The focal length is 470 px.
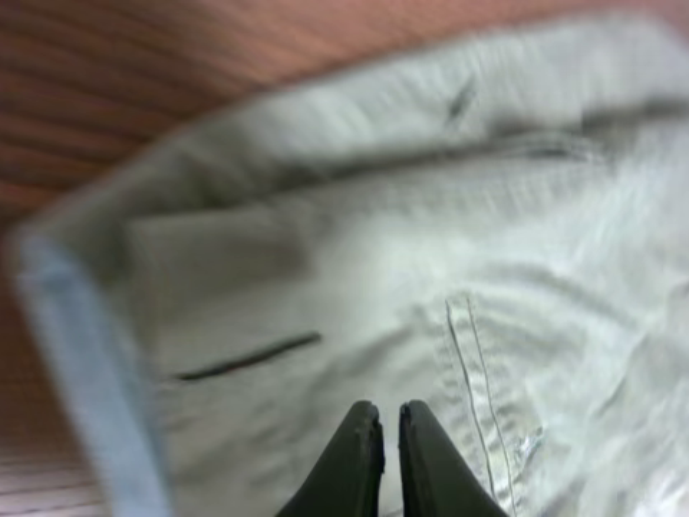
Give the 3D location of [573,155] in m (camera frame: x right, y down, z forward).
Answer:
(0.125, -0.056, 0.243)

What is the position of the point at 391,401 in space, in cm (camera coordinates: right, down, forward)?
(2.0, 5.9, 19.1)

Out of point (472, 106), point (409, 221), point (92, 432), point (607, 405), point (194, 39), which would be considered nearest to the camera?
point (92, 432)

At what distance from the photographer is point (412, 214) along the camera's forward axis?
199mm

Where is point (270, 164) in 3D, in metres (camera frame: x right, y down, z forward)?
(-0.027, -0.035, 0.179)

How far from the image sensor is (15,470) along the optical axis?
0.141 meters

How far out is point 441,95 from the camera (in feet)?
0.701

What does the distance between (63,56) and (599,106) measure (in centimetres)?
26.0

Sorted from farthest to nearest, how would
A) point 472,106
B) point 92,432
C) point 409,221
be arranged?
point 472,106 > point 409,221 > point 92,432

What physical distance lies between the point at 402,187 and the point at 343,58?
0.059 metres

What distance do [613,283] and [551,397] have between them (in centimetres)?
8.0

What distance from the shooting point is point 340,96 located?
0.192 metres

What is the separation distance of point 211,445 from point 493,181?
6.43 inches

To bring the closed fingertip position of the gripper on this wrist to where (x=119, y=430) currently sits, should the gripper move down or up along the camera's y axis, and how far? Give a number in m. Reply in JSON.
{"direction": "down", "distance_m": 0.020}

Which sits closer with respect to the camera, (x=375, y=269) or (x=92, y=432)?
(x=92, y=432)

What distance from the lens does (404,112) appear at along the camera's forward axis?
0.672 ft

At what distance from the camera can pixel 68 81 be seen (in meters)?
0.153

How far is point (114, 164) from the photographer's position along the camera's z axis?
0.514 feet

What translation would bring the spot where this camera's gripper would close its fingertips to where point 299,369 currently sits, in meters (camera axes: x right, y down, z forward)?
(-0.025, 0.008, 0.082)

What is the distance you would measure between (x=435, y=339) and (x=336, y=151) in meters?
0.090

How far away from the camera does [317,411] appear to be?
0.584 feet

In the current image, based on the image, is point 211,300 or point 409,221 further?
point 409,221

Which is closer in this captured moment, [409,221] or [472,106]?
[409,221]

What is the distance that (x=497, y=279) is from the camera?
21.7 cm

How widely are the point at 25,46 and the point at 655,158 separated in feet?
1.033

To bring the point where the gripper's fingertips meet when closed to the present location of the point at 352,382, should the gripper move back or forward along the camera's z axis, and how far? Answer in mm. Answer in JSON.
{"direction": "forward", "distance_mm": 90}

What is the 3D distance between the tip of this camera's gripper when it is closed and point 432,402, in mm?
113
